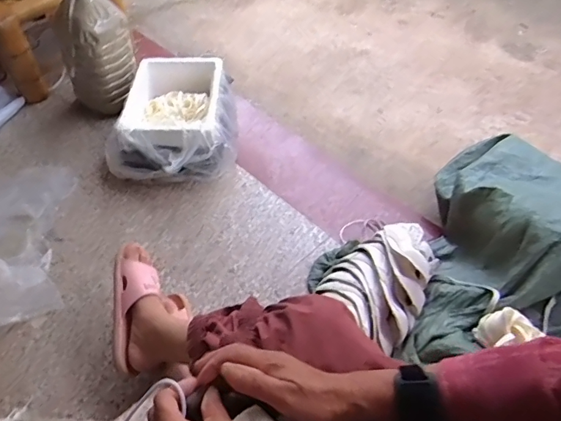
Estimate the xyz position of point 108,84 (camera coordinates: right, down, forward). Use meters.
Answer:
(-0.532, -0.388, 1.291)

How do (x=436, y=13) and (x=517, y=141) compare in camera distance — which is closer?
(x=517, y=141)

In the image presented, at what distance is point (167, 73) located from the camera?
4.335ft

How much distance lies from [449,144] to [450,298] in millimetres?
686

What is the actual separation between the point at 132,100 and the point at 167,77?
7.47 inches

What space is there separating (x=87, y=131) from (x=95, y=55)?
23.4 cm

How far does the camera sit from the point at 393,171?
1311mm

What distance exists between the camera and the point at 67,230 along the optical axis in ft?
3.498

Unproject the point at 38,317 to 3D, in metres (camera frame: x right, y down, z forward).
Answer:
(-0.524, 0.232, 0.919)

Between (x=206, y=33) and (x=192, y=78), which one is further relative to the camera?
(x=206, y=33)

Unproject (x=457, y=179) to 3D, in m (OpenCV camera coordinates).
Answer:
(0.427, -0.077, 1.108)

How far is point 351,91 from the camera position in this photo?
63.84 inches

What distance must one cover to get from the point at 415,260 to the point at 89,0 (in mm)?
1089

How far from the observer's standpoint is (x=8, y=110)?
133.4 centimetres

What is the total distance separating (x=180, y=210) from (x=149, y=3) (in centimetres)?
152.0

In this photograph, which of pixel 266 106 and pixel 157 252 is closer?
pixel 157 252

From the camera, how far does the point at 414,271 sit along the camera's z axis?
0.869m

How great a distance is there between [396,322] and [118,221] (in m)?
0.702

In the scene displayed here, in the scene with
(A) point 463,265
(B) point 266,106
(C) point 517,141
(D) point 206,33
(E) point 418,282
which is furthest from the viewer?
(D) point 206,33

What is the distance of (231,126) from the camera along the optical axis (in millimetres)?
1189

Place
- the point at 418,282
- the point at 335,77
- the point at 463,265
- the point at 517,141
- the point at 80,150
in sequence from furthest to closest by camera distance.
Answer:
1. the point at 335,77
2. the point at 80,150
3. the point at 517,141
4. the point at 463,265
5. the point at 418,282

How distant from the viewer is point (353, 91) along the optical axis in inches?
63.96

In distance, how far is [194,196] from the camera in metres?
1.154
